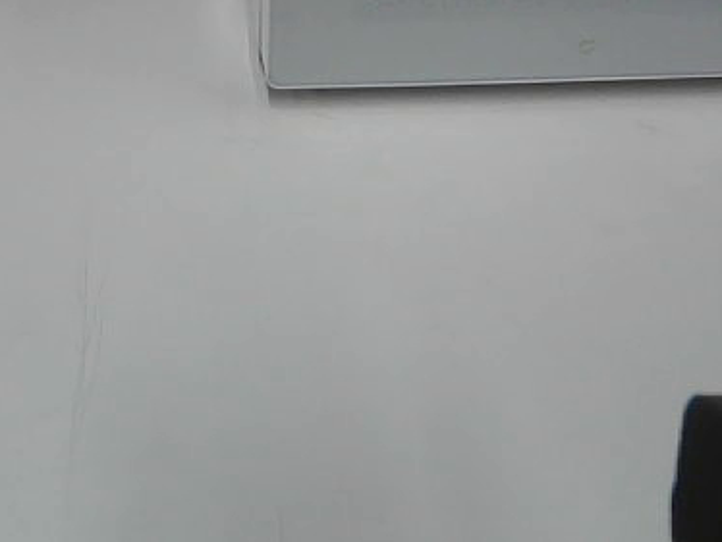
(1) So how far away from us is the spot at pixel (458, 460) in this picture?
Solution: Depth: 400 mm.
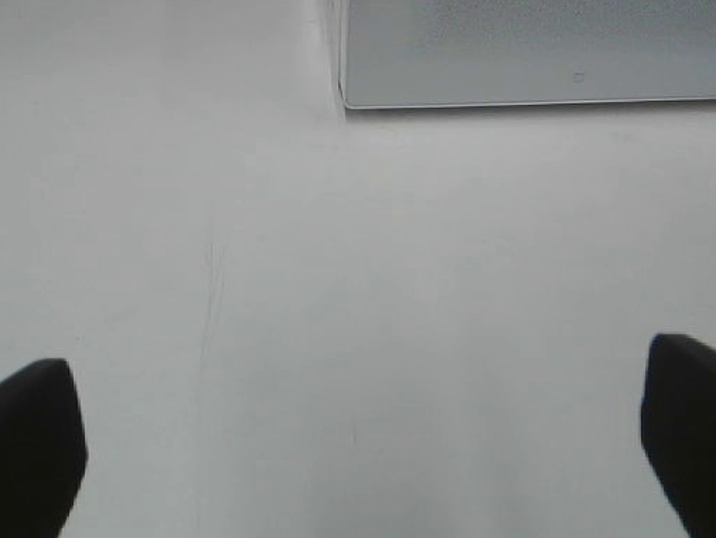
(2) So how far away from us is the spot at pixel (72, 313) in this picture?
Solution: Depth: 420 mm.
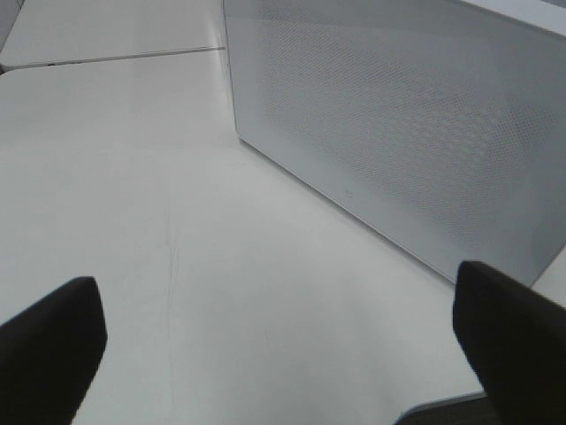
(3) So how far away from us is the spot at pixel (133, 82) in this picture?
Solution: Depth: 650 mm.
